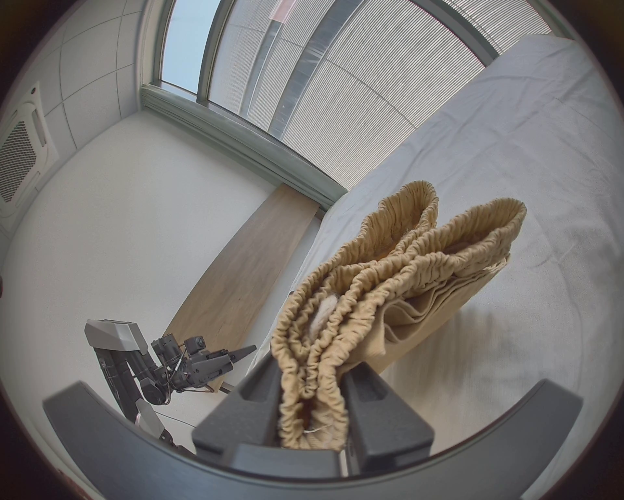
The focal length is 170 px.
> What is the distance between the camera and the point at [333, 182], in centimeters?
126.2 cm
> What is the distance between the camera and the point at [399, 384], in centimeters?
19.1 cm
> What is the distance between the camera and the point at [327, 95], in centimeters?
91.8 cm
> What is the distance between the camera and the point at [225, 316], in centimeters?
82.7 cm
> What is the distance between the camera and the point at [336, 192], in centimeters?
130.4 cm
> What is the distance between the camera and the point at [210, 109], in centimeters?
102.8 cm
